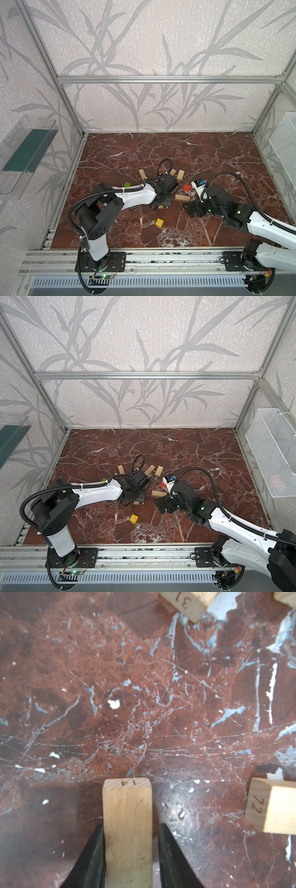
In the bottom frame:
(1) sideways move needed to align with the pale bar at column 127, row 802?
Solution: left: 3 mm
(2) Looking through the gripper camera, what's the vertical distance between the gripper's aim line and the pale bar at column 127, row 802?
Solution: up: 24 mm
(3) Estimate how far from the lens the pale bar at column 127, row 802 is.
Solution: approx. 83 mm
